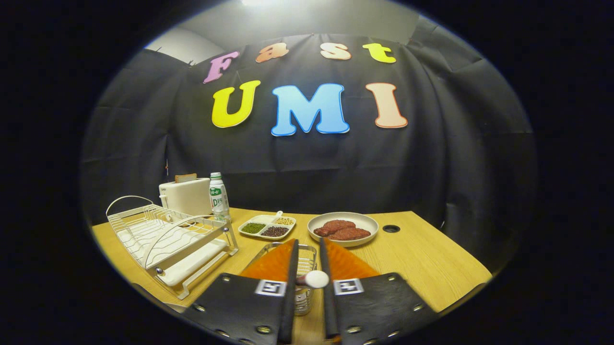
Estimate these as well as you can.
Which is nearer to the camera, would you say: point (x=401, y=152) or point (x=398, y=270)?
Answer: point (x=398, y=270)
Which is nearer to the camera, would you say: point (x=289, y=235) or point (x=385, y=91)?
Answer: point (x=289, y=235)
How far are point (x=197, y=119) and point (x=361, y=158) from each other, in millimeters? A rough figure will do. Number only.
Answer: 959
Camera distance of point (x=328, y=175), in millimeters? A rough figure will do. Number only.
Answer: 678
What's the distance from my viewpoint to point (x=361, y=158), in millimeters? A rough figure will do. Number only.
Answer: 659
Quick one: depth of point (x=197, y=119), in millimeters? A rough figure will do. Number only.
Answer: 696
